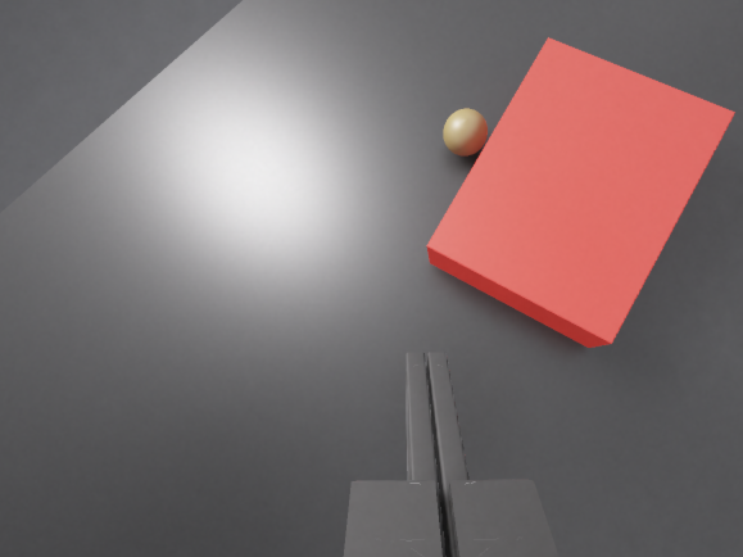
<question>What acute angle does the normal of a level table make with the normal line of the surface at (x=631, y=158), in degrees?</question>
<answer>0°</answer>
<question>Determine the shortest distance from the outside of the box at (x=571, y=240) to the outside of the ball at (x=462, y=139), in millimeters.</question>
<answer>9 millimetres</answer>
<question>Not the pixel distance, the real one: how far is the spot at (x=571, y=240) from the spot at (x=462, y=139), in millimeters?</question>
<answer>130 millimetres</answer>
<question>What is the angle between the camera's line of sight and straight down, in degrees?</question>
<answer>16°</answer>
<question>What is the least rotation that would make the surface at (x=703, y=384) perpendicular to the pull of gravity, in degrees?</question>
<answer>0°</answer>
